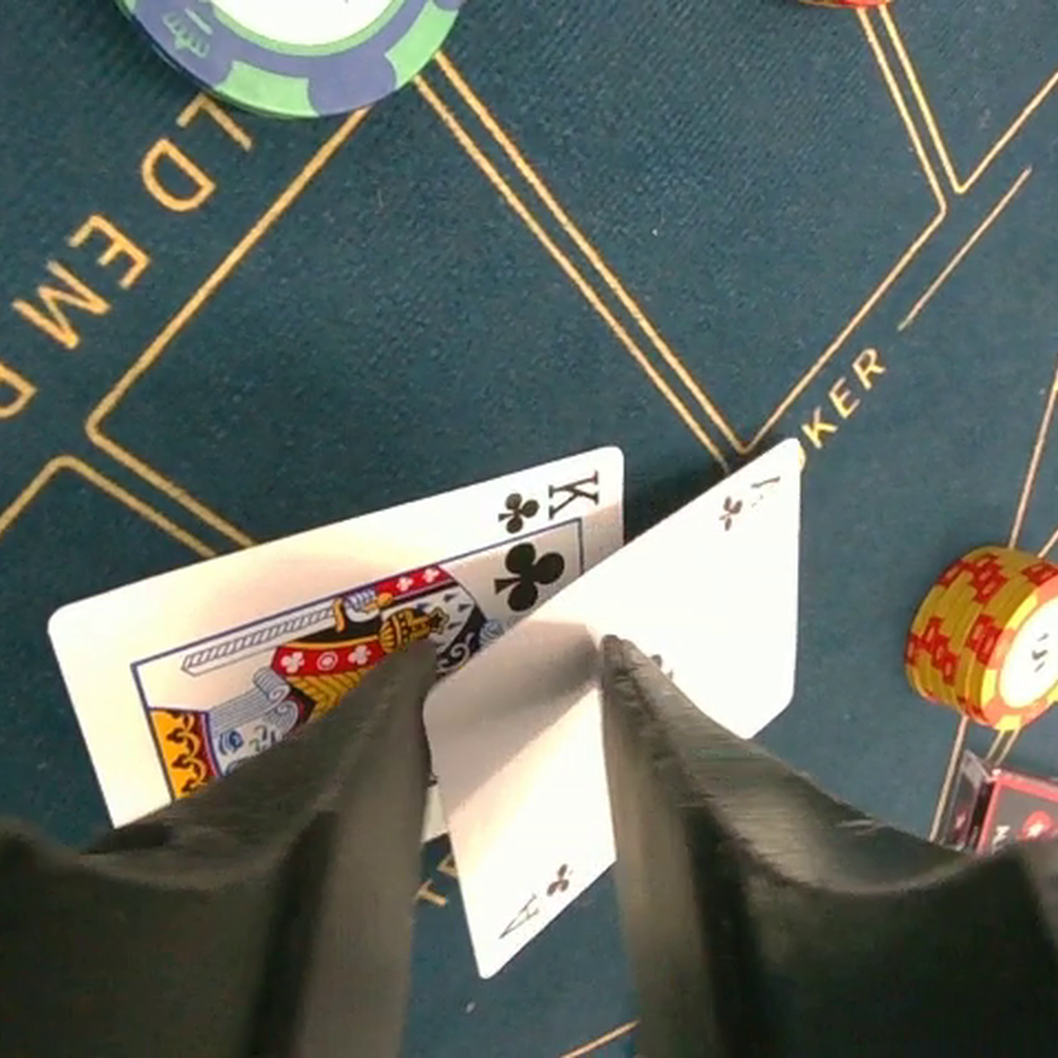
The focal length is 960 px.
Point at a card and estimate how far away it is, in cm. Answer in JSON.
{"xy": [208, 655], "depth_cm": 13.3}
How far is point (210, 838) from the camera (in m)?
0.073
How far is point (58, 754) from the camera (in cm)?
12.7
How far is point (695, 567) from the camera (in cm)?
16.6
